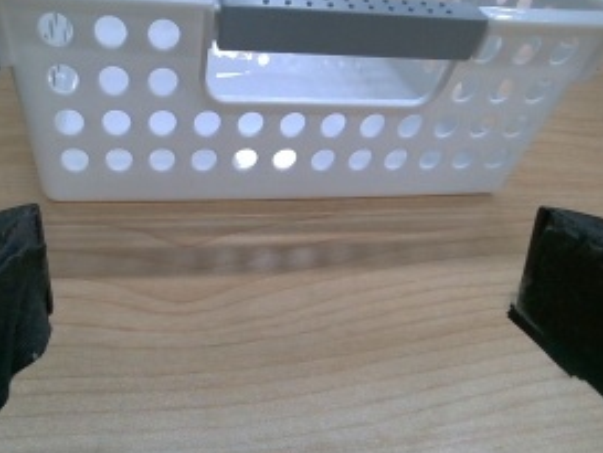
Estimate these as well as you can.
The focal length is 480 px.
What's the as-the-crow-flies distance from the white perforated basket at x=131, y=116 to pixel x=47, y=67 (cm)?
Roughly 2.9 cm
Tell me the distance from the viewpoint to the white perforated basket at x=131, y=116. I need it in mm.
Roughly 149 mm
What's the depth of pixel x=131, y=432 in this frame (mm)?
Roughly 117 mm
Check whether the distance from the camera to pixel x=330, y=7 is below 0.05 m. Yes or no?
No
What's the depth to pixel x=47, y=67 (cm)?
Roughly 12.9 cm
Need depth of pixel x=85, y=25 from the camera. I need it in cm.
Roughly 12.3 cm
